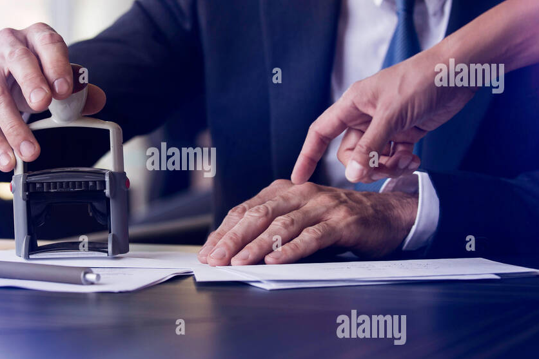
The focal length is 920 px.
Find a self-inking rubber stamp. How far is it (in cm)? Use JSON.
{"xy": [72, 188], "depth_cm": 72.7}
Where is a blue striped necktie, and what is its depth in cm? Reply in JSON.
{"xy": [401, 38], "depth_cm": 102.4}
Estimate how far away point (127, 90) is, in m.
1.130
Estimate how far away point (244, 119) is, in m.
1.175
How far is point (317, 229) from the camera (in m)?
0.730
